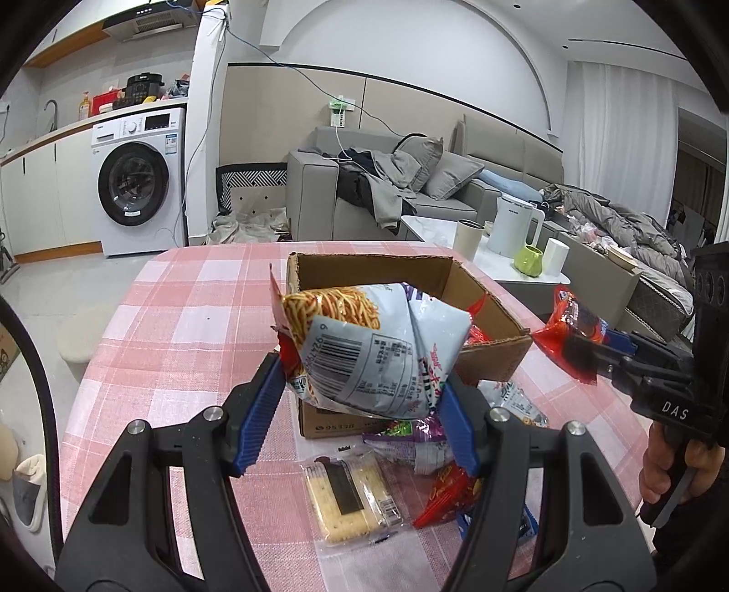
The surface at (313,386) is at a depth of 0.09 metres.
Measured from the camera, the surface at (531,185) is 2.60 metres away.
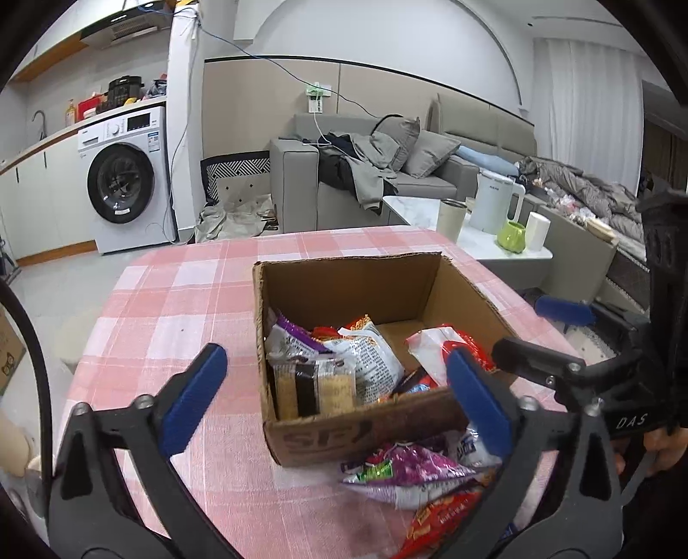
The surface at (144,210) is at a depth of 1.22 metres.
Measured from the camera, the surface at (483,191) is 0.91 metres away.
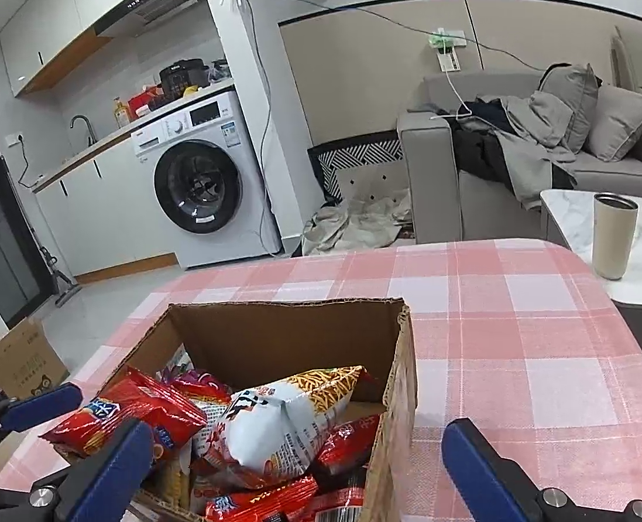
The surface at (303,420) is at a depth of 0.17 metres.
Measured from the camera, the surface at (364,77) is 1.92 metres away.
